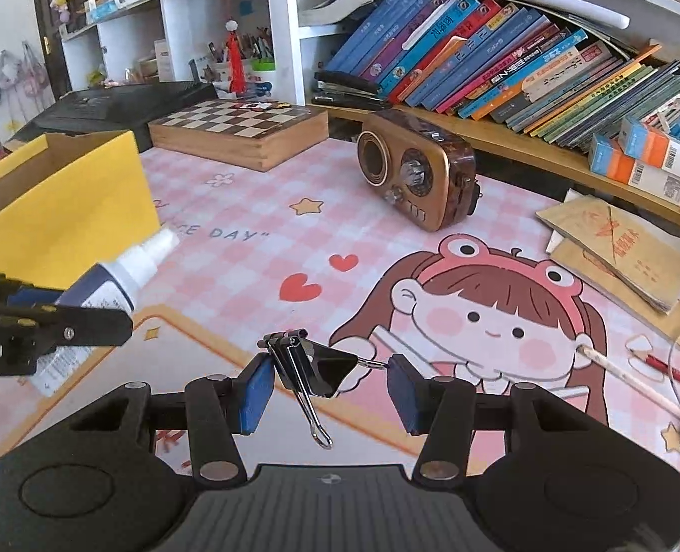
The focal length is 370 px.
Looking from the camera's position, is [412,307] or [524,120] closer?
[412,307]

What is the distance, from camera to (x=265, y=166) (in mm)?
453

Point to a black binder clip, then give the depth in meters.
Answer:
(313, 371), 0.129 meters

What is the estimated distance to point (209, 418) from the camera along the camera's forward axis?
0.073 metres

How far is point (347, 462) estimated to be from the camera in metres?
0.190

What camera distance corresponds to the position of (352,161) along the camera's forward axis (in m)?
0.472

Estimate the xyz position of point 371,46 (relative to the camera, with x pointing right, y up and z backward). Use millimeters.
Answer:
(52, 355, -503)

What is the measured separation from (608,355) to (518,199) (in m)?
0.226

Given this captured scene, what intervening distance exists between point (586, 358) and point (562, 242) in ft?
0.467

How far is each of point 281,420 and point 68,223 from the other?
0.788 ft

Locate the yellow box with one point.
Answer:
(49, 221)

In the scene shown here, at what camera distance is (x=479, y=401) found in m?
0.088

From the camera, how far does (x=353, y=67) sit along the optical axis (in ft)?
1.774

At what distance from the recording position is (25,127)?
2.915 feet

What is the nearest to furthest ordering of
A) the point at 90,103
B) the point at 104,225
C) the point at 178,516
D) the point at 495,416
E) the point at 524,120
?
1. the point at 178,516
2. the point at 495,416
3. the point at 104,225
4. the point at 524,120
5. the point at 90,103

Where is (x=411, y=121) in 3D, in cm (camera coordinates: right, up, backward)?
(7.0, 14.9, -33.6)

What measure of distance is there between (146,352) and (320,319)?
0.436 feet

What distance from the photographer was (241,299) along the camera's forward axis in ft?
0.946

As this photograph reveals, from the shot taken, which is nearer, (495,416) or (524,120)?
(495,416)
